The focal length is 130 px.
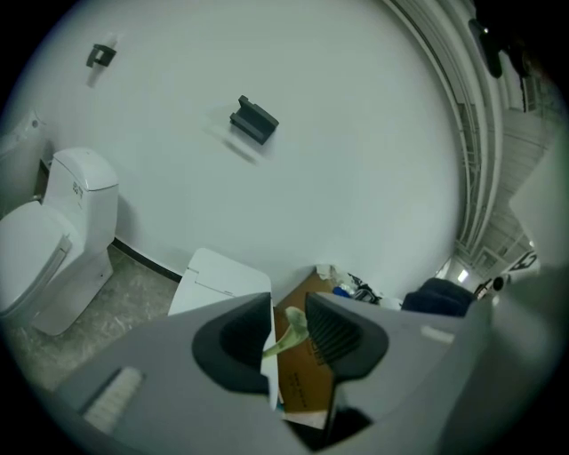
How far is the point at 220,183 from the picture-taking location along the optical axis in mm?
550

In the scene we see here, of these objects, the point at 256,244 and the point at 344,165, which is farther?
the point at 256,244

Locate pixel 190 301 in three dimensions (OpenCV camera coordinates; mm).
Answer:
(-326, 248, 354)

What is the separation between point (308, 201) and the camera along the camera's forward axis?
2.207 feet

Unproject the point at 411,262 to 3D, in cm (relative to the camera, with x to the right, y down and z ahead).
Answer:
(151.4, 43.7, 128.6)

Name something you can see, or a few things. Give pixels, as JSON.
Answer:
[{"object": "green handle", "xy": [291, 333]}]

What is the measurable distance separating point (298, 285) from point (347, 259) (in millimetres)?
418

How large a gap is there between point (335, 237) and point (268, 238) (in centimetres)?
41.6

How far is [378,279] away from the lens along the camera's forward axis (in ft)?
4.023

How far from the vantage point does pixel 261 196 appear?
61.7cm

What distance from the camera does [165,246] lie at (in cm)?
61.9

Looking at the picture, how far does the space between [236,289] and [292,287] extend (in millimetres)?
551

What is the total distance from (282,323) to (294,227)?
755mm

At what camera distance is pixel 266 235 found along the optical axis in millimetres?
715

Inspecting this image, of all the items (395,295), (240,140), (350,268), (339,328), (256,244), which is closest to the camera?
(339,328)

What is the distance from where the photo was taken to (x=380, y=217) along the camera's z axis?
0.821m

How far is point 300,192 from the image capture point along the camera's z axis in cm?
64.4

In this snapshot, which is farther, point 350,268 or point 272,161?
point 350,268
